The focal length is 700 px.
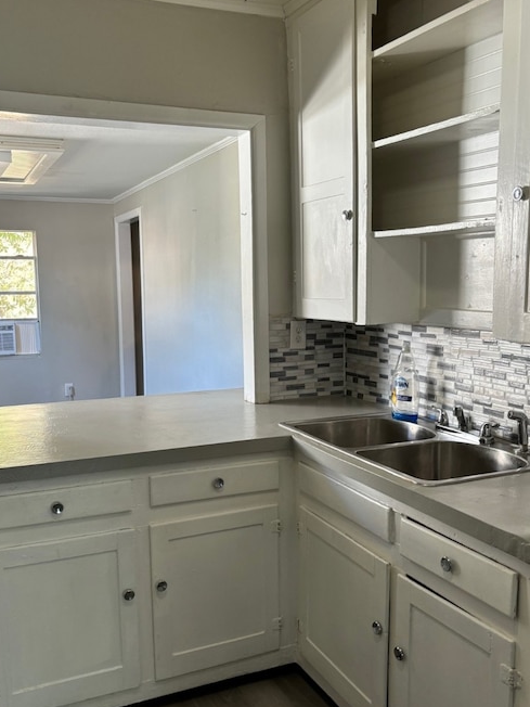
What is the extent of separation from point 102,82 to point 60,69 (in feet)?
0.48

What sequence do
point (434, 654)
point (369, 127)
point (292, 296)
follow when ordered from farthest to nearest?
point (292, 296)
point (369, 127)
point (434, 654)

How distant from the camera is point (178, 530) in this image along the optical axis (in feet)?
7.15

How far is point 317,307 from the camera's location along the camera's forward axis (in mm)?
2674

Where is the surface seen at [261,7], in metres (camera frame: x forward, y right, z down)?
(2.69, -0.01, -1.29)

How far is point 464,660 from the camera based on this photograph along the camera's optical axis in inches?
62.1

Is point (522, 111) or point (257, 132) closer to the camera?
point (522, 111)

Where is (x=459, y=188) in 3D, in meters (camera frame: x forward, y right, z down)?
(2.29, 0.62, -0.52)

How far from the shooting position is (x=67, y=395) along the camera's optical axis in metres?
6.98

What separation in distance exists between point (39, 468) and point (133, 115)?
4.33 ft

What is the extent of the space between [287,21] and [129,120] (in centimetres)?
74

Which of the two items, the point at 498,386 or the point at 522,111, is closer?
the point at 522,111

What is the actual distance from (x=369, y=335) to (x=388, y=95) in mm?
890

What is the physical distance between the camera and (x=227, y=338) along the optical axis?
443 centimetres

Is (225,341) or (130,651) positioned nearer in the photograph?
(130,651)

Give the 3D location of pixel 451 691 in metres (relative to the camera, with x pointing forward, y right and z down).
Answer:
(1.62, 0.43, 0.79)

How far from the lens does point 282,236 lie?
2.83m

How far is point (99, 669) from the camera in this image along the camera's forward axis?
210 centimetres

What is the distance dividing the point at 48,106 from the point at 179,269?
2.75m

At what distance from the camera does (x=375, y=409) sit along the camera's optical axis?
8.73 feet

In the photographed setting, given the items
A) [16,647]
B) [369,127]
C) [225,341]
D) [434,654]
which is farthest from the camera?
[225,341]

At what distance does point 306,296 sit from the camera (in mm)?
2749

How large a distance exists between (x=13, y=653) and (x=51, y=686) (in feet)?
0.54
